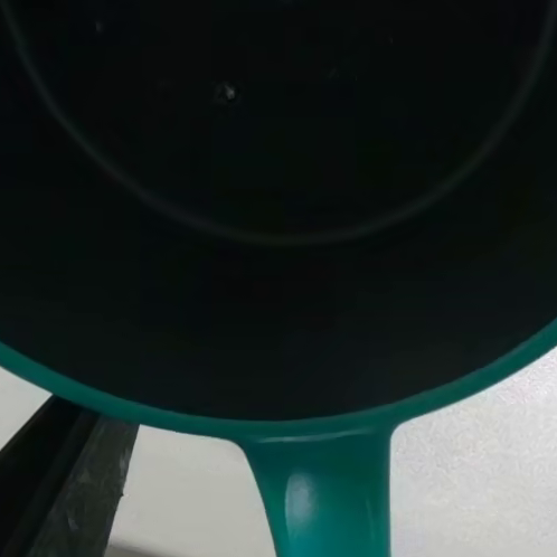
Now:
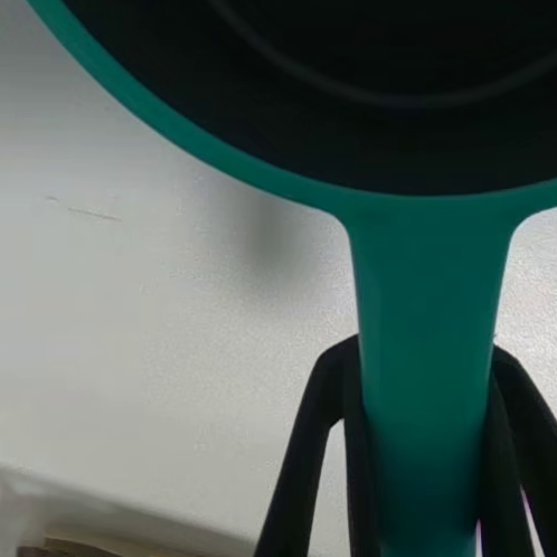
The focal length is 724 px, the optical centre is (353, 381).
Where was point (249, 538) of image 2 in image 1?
out of view
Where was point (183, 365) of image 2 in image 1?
hidden
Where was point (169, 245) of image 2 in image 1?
hidden
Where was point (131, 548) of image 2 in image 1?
out of view
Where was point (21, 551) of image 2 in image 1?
out of view
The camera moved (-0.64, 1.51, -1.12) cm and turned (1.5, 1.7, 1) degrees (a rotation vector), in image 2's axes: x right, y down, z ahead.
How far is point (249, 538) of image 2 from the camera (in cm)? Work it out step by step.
Match in image 1: out of view, so can't triangulate
Depth by eye ~ 21.6 cm
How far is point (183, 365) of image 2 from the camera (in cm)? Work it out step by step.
Match in image 1: hidden, so can't triangulate
Depth by eye ~ 18.6 cm
